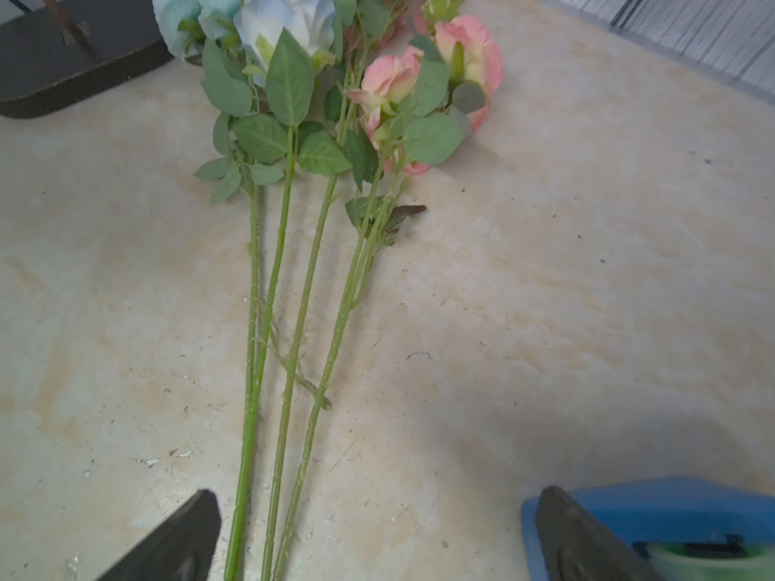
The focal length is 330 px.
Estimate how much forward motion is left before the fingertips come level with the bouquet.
21.3 centimetres
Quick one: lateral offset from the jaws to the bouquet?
7.2 centimetres to the left
